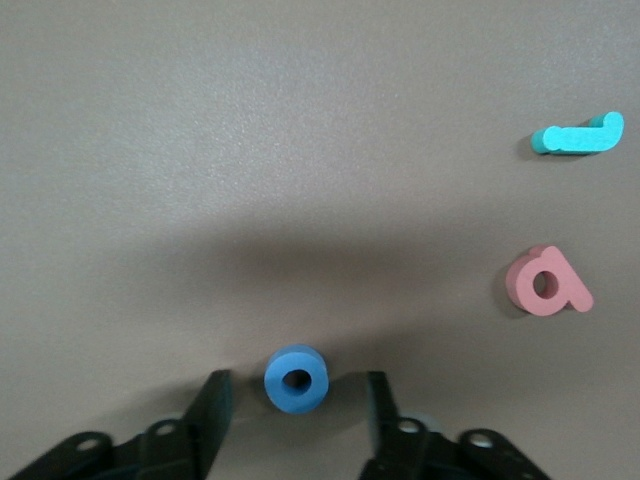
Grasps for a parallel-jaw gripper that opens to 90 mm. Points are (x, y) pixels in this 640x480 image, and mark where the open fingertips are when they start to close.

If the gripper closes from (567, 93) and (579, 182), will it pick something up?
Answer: Yes

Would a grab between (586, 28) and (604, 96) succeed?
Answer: No

